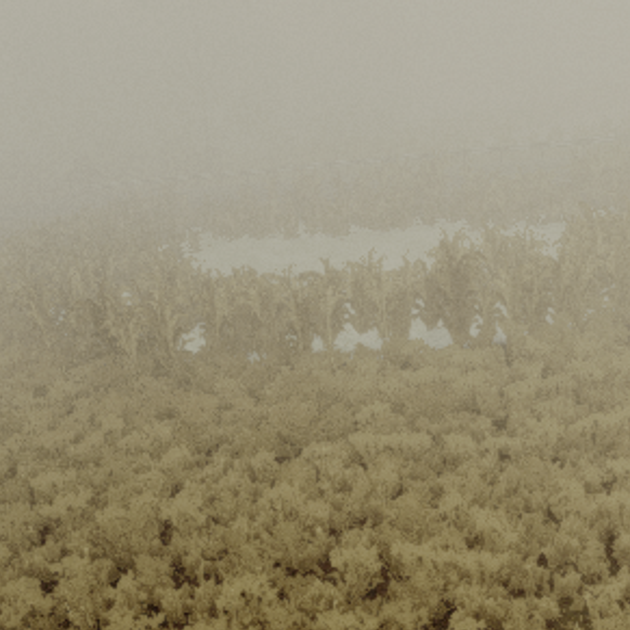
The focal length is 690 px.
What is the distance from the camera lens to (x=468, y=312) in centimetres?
1421

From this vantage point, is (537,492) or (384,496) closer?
(537,492)

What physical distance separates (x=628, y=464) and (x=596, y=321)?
570 cm

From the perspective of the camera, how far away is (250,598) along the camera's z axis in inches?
268

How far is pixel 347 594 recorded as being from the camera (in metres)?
7.06

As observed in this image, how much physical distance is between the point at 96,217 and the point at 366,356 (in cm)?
1969

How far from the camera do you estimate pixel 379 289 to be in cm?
1517

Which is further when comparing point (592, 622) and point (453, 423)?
point (453, 423)

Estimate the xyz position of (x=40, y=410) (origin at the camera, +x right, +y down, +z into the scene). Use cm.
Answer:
(-514, 184, 1282)

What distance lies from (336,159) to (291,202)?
13428 mm

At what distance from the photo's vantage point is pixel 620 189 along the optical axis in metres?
22.7

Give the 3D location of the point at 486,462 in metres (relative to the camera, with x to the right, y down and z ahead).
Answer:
(2.26, 1.98, 8.96)

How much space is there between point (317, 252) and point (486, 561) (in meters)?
21.6

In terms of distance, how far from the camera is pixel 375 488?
865 centimetres

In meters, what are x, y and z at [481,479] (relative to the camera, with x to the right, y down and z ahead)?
(2.02, 2.01, 8.16)

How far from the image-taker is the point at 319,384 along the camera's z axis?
12.0m

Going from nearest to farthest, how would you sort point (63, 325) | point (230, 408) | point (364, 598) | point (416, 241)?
1. point (364, 598)
2. point (230, 408)
3. point (63, 325)
4. point (416, 241)

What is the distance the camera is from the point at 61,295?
17.2 m

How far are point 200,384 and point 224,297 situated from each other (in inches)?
111

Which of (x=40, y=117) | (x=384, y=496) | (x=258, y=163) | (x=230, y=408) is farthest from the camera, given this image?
(x=40, y=117)

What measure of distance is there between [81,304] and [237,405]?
192 inches

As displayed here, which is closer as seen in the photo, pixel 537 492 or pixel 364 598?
pixel 364 598
